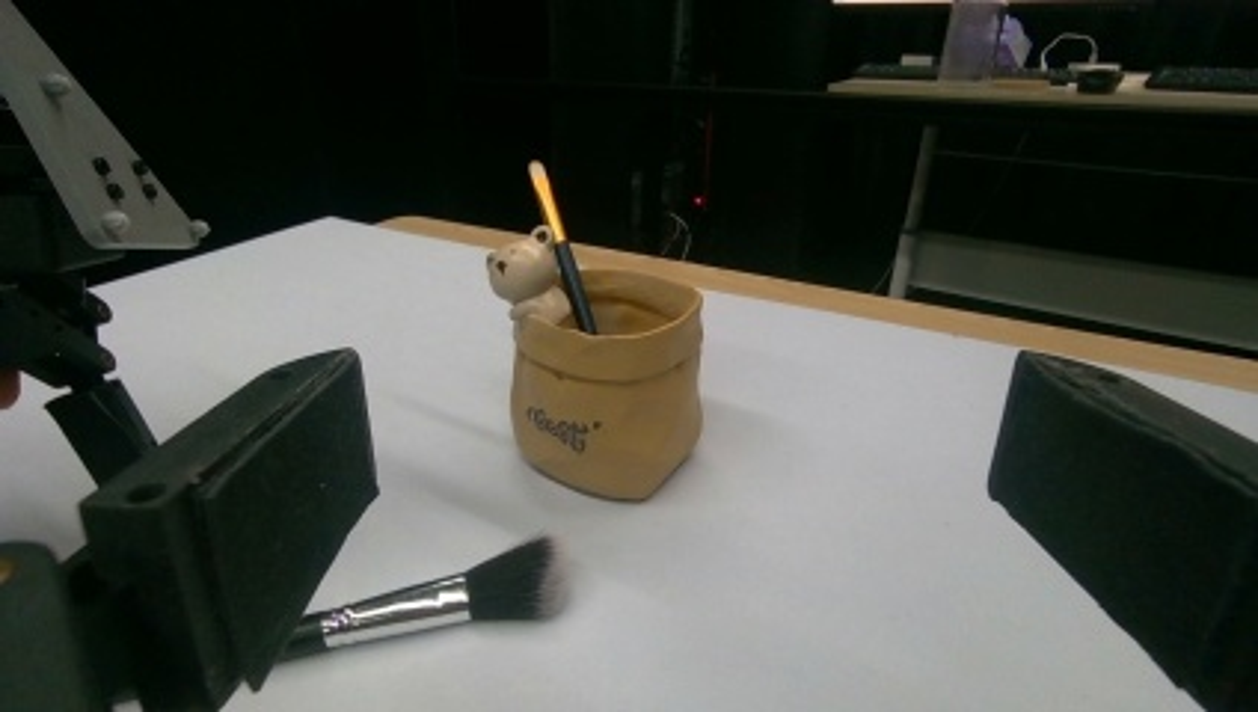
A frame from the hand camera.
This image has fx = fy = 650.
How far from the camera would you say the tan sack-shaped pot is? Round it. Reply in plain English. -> Relative to the camera, the tan sack-shaped pot sits at a depth of 24cm.
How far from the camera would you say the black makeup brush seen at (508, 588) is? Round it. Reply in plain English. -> Relative to the camera, the black makeup brush seen at (508, 588) sits at a depth of 21cm.
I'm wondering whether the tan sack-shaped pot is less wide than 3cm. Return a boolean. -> false
